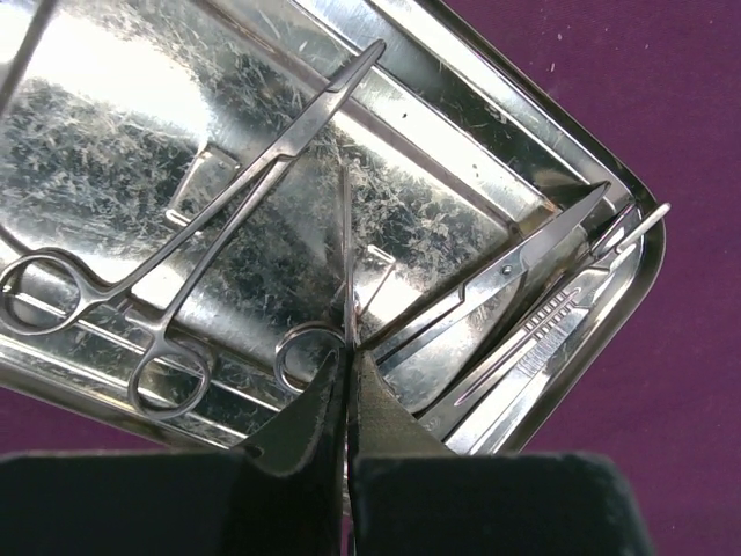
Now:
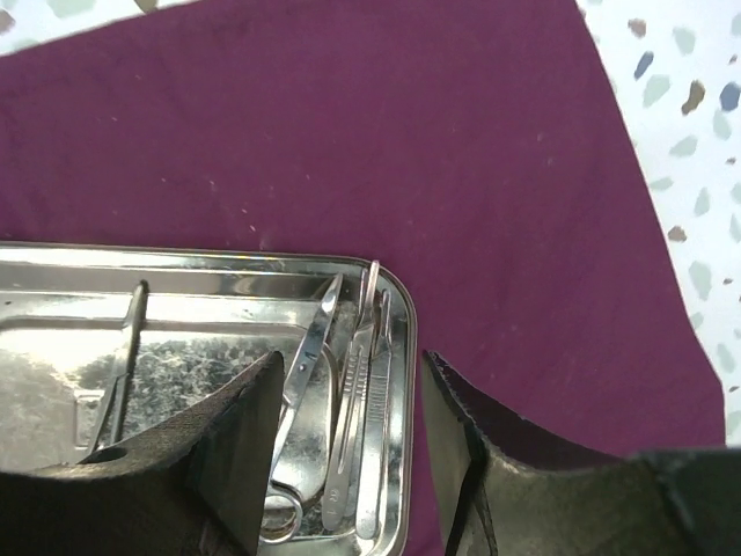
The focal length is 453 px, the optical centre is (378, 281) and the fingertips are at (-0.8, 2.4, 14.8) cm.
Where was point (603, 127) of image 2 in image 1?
out of view
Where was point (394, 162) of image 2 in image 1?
out of view
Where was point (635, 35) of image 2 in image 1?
out of view
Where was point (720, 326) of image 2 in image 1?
out of view
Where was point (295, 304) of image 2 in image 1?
[529, 195]
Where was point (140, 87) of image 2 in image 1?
out of view
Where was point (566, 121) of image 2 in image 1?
out of view
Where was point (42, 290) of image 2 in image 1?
out of view
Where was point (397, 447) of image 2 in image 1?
[519, 410]
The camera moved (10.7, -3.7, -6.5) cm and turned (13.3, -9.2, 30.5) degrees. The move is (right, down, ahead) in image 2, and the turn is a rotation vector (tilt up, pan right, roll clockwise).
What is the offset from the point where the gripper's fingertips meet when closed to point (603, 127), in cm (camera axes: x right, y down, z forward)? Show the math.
In image 1: out of view, so can't triangulate
Estimated depth ≈ 23.7 cm
Right of the camera ≈ 12.0 cm
Down from the camera ≈ -8.1 cm
From the fingertips = (right, down, depth) - fingertips = (12.0, -8.1, 23.7) - (-0.8, 2.4, 14.8) = (12.8, -10.5, 8.9) cm
Between the fingers? no
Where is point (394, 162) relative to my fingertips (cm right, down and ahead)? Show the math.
In image 1: out of view, so can't triangulate
Estimated depth ≈ 22.5 cm
Right of the camera = (x - centre x) * depth / focal length = (394 - 378) * 22.5 / 453 = 0.8 cm
Down from the camera = (y - centre y) * depth / focal length = (162 - 281) * 22.5 / 453 = -5.9 cm
From the fingertips = (right, down, depth) - fingertips = (0.8, -5.9, 22.5) - (-0.8, 2.4, 14.8) = (1.6, -8.3, 7.7) cm
Between the fingers? no
